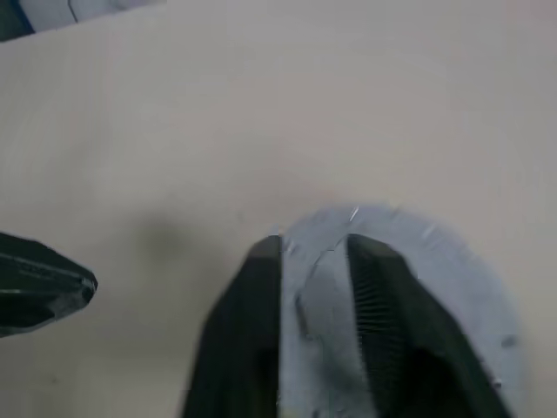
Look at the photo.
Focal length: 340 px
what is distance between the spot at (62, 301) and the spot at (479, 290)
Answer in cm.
~12.3 cm.
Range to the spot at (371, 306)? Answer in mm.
~79 mm.
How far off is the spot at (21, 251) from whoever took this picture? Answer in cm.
~8.7 cm.
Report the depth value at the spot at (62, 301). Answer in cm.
~8.8 cm.
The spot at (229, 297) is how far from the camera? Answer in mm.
~68 mm.
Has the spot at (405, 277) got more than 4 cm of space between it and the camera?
Yes.
